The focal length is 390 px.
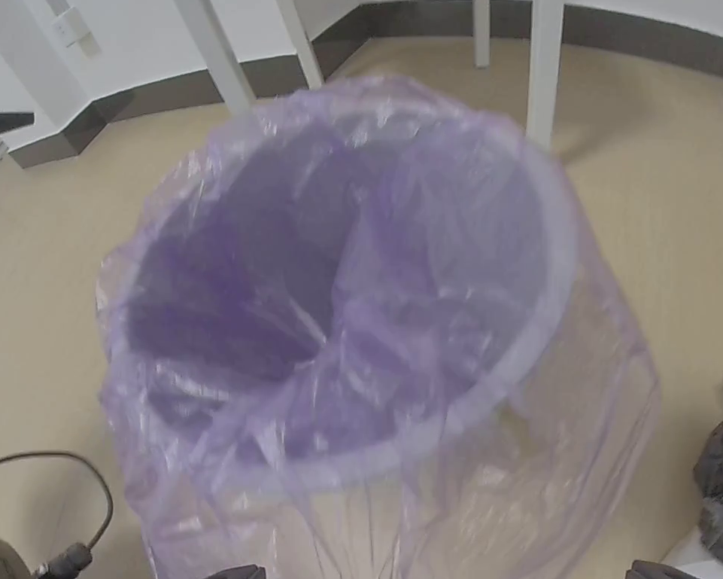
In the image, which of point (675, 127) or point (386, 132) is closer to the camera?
point (386, 132)

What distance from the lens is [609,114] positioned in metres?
0.560

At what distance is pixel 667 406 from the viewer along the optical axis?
286 millimetres

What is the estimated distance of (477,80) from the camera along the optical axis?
694 mm

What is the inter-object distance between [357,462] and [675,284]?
434mm

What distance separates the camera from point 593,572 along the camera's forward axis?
227 millimetres

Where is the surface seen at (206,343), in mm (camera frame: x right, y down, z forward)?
(-89, 28, 220)

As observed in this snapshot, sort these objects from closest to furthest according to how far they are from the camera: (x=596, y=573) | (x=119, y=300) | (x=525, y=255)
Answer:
(x=525, y=255), (x=119, y=300), (x=596, y=573)

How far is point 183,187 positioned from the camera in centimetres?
24.5

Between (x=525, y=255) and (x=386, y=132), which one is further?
(x=386, y=132)

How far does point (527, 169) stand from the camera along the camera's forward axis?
0.559 ft

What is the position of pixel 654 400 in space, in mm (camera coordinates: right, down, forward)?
(278, 95, 293)

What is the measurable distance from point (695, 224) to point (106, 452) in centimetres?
82.1

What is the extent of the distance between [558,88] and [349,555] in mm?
782

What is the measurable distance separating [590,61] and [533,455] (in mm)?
794

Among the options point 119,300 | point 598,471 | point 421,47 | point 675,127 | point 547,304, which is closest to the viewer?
point 547,304

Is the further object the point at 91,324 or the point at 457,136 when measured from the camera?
the point at 91,324

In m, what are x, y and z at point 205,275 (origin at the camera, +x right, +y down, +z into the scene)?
(-0.094, -0.011, 0.237)

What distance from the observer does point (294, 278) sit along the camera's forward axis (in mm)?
285

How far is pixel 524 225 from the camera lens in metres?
0.167

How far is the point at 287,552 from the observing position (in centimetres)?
30.6

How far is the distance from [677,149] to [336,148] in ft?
1.840

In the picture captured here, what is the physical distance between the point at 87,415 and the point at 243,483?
0.519 meters
